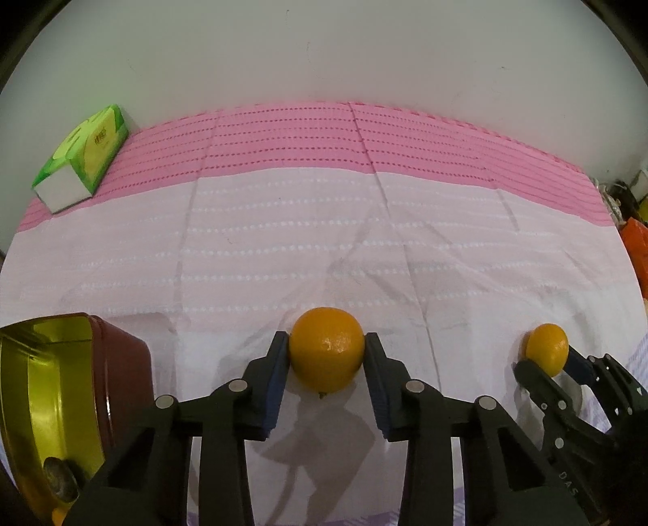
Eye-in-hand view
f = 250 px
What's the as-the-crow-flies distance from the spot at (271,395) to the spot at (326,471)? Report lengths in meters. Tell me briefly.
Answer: The estimated distance from the spot at (326,471) to the spot at (271,395) is 0.066 m.
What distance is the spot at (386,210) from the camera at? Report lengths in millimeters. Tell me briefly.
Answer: The distance between the lens and the spot at (386,210) is 180 mm.
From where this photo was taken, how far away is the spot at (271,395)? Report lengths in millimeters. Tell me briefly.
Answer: The estimated depth of the spot at (271,395) from the camera is 77 mm.
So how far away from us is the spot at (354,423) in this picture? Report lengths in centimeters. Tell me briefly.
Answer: The estimated depth of the spot at (354,423) from the camera is 11.2 cm.
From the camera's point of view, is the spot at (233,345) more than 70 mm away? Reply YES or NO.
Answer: YES
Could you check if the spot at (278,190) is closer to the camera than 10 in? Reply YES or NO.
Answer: YES
